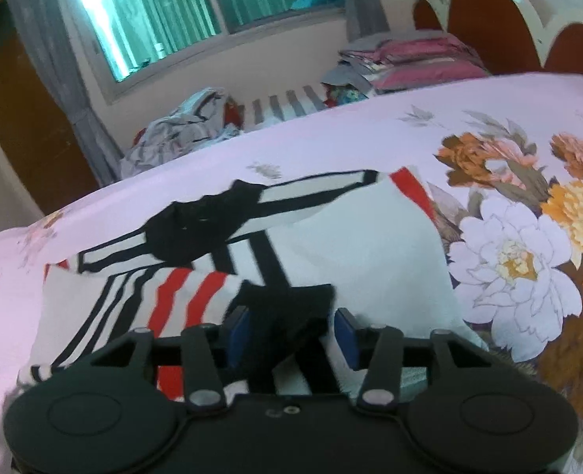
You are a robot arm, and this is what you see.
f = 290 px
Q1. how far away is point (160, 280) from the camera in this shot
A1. 24.1 cm

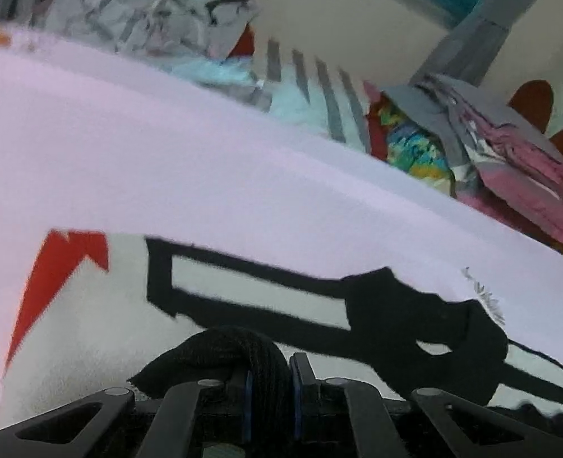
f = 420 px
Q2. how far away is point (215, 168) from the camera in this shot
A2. 29.9 cm

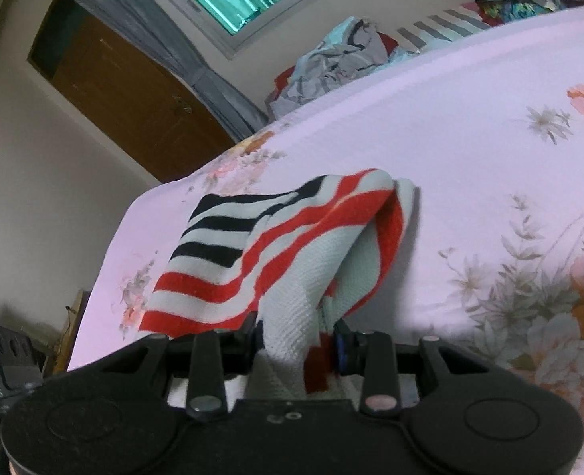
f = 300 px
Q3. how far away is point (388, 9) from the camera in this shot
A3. 116.0 cm

